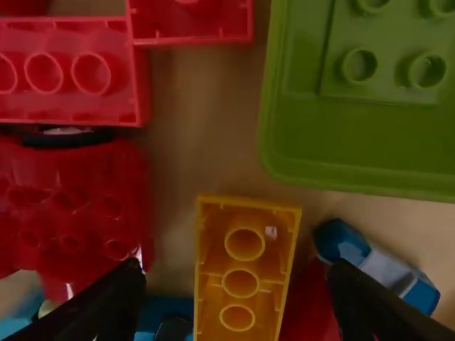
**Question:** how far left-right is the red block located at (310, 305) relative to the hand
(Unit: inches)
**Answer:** right by 1.1 in

